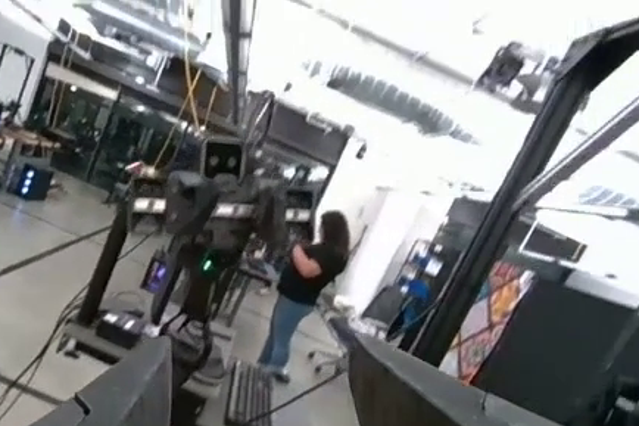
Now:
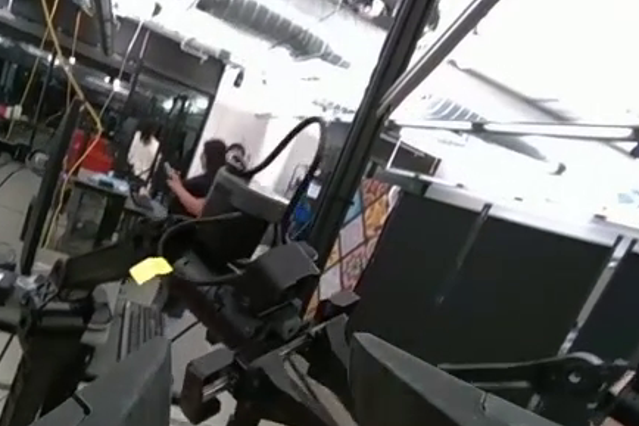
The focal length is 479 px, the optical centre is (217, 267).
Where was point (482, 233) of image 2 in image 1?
[637, 333]
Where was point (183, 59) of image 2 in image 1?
[307, 131]
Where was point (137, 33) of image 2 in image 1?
[266, 106]
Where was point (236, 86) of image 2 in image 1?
[358, 158]
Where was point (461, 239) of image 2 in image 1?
[611, 337]
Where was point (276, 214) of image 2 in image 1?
moved
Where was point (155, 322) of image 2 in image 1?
[263, 383]
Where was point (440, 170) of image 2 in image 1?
[585, 256]
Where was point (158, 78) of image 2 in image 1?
[281, 148]
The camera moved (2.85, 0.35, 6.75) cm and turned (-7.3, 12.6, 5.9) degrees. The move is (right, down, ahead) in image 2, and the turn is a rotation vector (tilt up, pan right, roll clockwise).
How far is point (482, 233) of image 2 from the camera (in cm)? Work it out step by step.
In image 1: (637, 333)
Lens distortion: small
With the camera's turn undone = (637, 333) rotated by (7.3, -12.6, -5.9) degrees = (478, 234)
Disparity in x = 478 − 482 = -4 px, too small to triangulate
Depth by eye ≈ 286.4 cm
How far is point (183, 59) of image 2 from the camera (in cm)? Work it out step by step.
In image 1: (307, 131)
Lens distortion: small
With the camera's turn undone = (307, 131) rotated by (7.3, -12.6, -5.9) degrees = (184, 61)
Disparity in y = 61 − 59 = 2 px, too small to triangulate
Depth by eye ≈ 514.2 cm
